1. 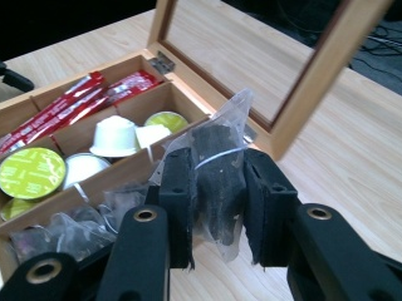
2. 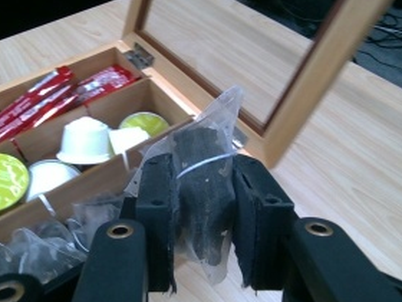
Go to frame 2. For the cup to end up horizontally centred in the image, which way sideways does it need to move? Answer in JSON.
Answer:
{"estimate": "right"}
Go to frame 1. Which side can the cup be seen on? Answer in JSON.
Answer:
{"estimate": "left"}
